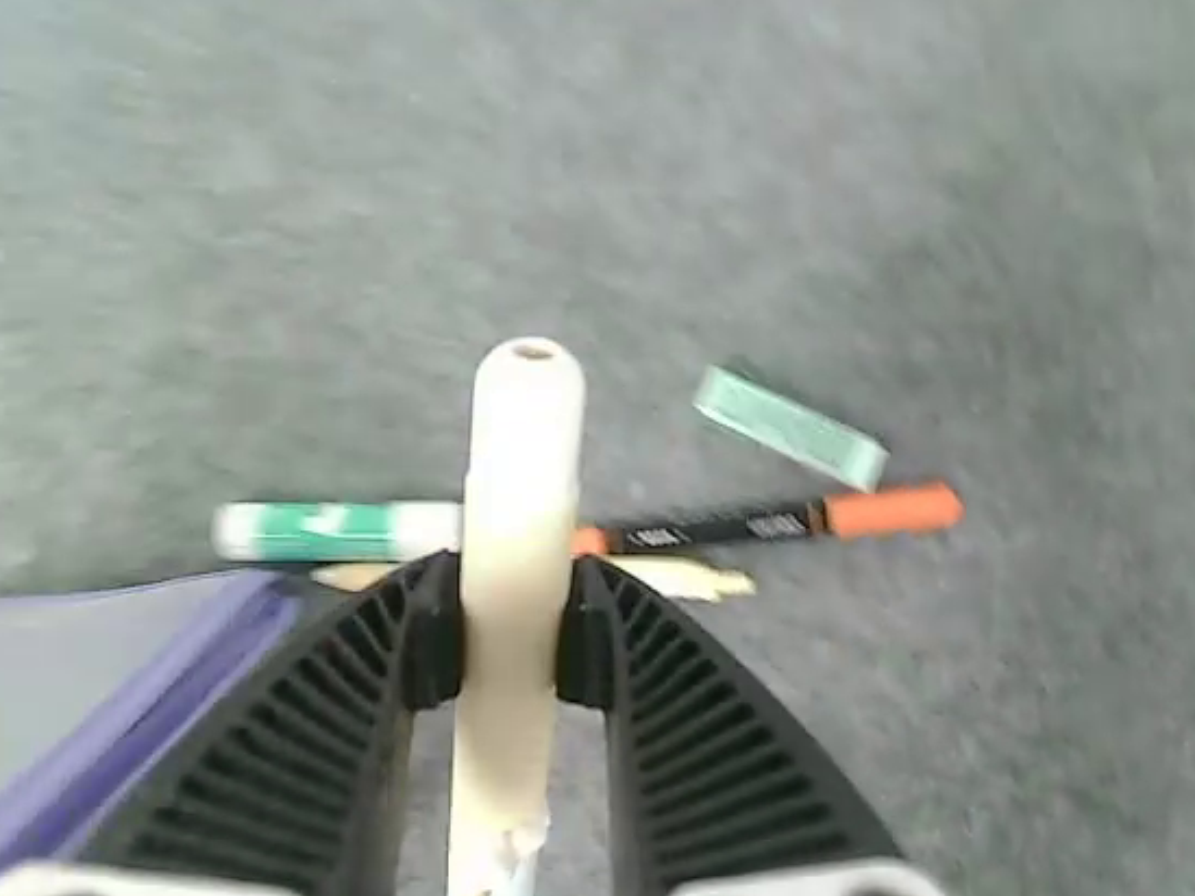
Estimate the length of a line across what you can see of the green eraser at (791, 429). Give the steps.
Physical size ≈ 6.6 cm
Endpoints: (700, 387), (882, 471)
Size in pixels = √((882 − 700)² + (471 − 387)²) = 200 px
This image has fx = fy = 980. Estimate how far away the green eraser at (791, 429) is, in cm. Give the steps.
Depth = focal length × physical size / size in pixels = 980 × 6.6 / 200 = 32.3 cm
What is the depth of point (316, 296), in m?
0.364
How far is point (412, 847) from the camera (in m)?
0.318
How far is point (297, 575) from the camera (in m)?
0.338
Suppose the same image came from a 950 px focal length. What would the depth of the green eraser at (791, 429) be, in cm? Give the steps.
Depth = focal length × physical size / size in pixels = 950 × 6.6 / 200 = 31.4 cm
